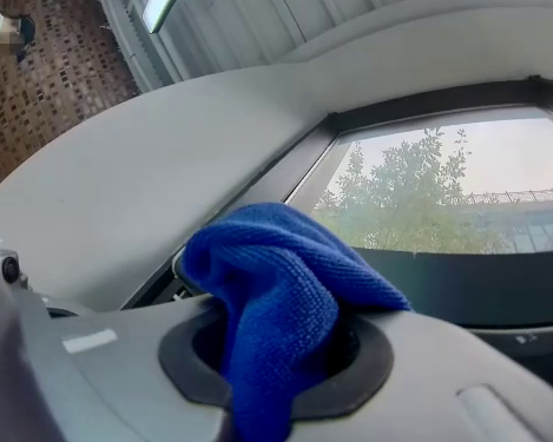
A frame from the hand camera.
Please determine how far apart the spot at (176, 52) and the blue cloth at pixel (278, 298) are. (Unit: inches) 68.2
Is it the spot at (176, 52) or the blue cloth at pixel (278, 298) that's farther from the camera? spot at (176, 52)
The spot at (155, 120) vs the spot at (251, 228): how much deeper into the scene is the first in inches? 7.4
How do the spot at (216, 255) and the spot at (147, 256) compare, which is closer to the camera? spot at (216, 255)
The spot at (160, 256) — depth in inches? 11.4
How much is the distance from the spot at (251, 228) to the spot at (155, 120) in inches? 13.3
